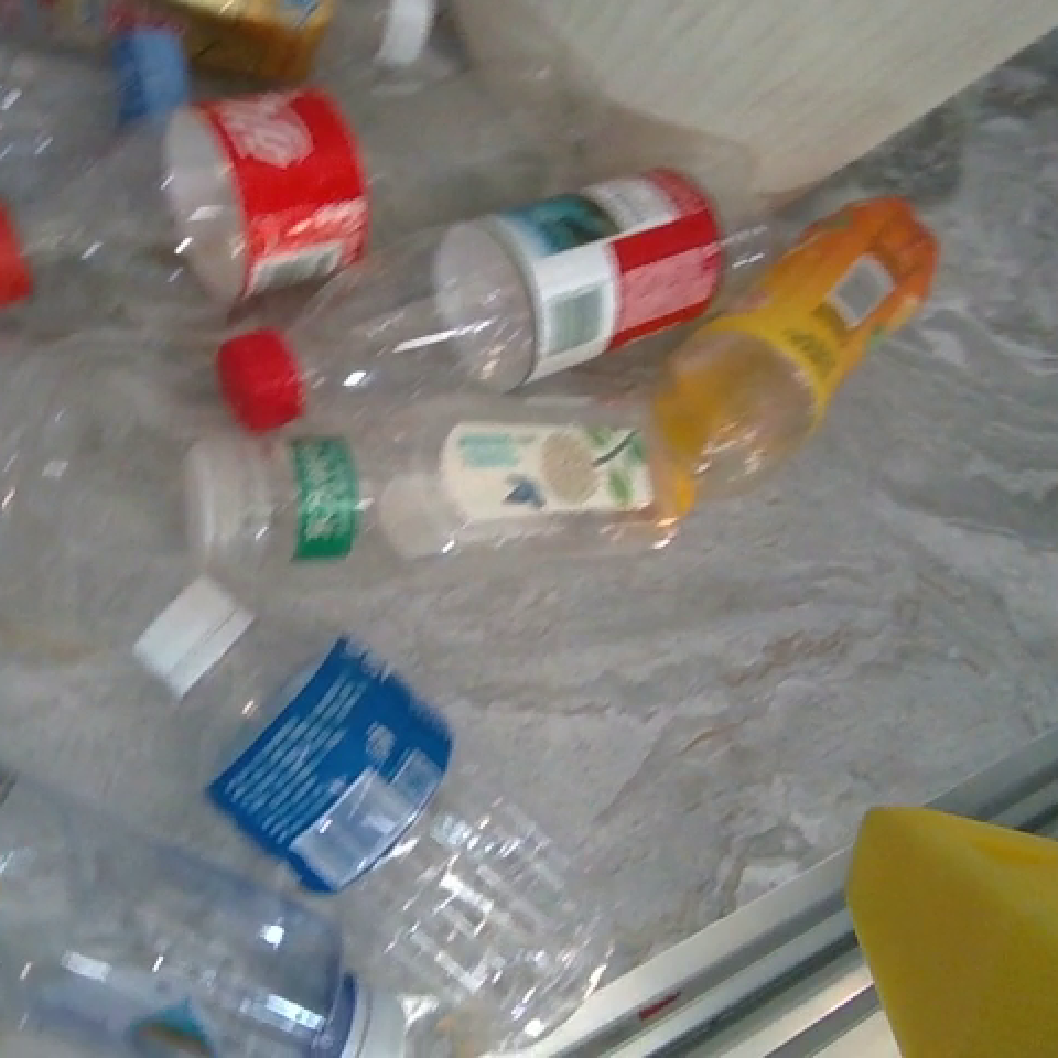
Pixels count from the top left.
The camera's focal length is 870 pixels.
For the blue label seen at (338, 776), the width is 5.8 centimeters.
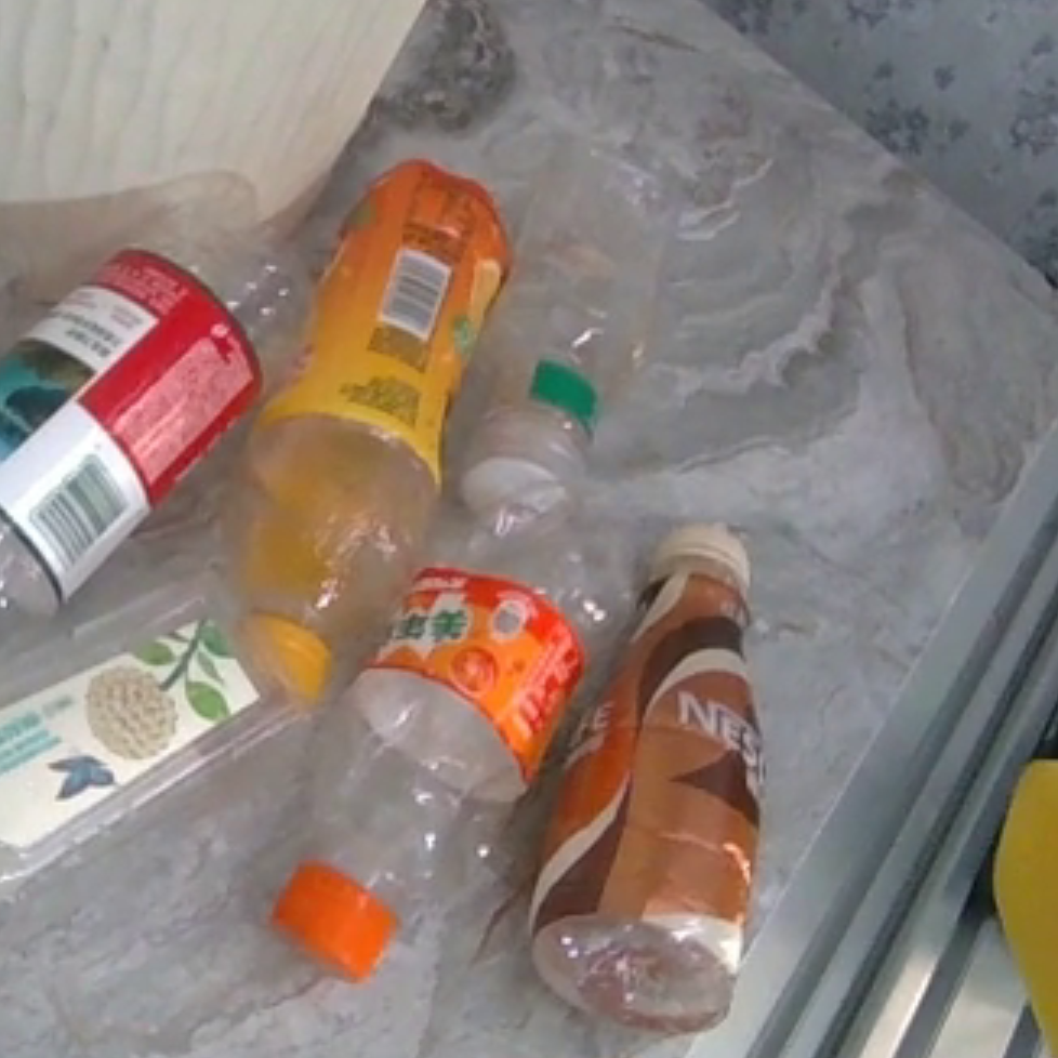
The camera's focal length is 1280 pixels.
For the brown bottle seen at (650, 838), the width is 5.4 centimeters.
